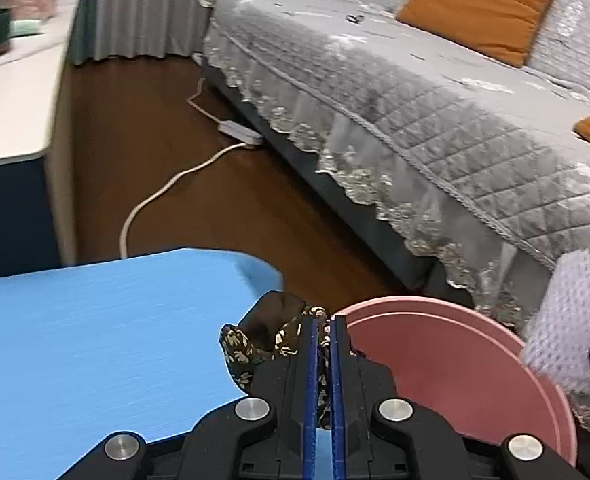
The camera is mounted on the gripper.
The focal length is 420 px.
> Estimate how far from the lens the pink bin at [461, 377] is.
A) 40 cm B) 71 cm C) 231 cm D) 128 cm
A
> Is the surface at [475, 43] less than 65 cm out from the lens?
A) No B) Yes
A
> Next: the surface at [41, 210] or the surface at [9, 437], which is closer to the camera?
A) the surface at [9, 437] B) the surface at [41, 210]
A
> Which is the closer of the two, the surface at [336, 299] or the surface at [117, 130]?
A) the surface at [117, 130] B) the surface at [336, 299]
B
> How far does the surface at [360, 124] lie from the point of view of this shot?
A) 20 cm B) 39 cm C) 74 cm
C
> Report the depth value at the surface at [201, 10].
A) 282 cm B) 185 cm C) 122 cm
B
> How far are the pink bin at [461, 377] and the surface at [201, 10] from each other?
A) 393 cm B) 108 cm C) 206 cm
C
